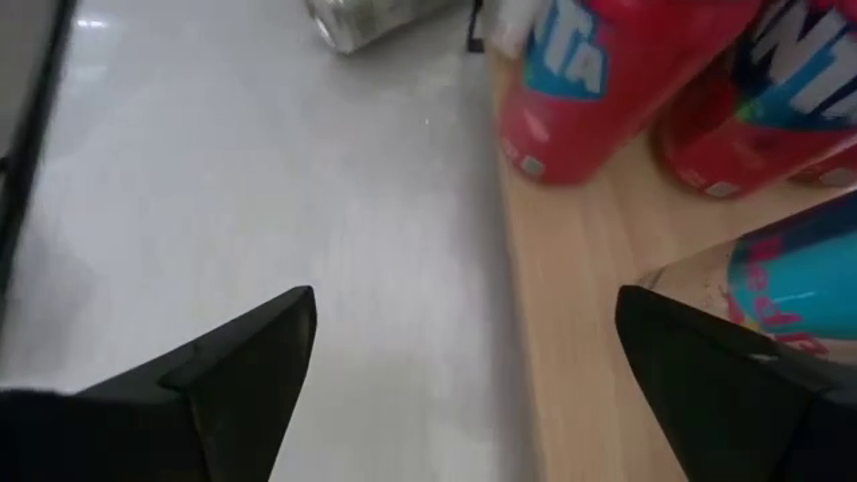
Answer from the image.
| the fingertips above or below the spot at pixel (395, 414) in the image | above |
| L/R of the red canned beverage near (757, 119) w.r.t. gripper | right |
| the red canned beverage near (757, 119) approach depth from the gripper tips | 3.4 inches |
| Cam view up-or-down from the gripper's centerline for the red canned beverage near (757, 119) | up |
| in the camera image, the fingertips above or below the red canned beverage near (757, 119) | below |
